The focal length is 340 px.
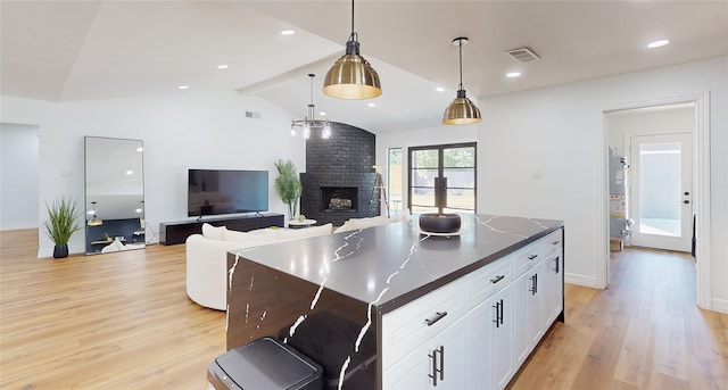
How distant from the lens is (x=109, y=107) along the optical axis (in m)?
5.99

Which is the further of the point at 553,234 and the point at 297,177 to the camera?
the point at 297,177

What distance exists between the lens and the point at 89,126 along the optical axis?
5.81m

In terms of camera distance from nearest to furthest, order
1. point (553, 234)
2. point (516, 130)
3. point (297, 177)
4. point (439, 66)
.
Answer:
point (553, 234) < point (439, 66) < point (516, 130) < point (297, 177)

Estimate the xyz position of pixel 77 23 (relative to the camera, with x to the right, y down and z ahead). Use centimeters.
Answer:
(-227, -137, 267)

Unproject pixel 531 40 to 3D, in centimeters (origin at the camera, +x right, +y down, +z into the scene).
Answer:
(140, -129, 280)

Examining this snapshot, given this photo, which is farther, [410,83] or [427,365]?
[410,83]

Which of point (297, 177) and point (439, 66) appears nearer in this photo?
point (439, 66)

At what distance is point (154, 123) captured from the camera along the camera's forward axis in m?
6.48

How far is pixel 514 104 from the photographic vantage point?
4.45 meters

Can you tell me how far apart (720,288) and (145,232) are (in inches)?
318

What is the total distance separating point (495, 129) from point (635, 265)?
2.83 meters

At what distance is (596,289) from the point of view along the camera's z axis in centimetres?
384

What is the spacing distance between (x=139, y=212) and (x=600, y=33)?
7.12 m

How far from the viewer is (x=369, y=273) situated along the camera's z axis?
1.37 meters

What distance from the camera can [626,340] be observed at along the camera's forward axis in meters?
2.63

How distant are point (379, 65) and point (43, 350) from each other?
478 cm

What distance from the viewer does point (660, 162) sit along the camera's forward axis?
5840 millimetres

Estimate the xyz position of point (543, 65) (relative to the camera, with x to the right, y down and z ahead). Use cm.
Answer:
(181, -131, 340)

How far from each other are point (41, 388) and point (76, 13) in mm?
2586

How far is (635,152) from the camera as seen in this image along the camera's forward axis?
6.04 m

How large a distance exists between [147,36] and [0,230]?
27.8 feet

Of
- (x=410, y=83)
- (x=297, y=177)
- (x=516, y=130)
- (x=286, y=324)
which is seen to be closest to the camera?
(x=286, y=324)
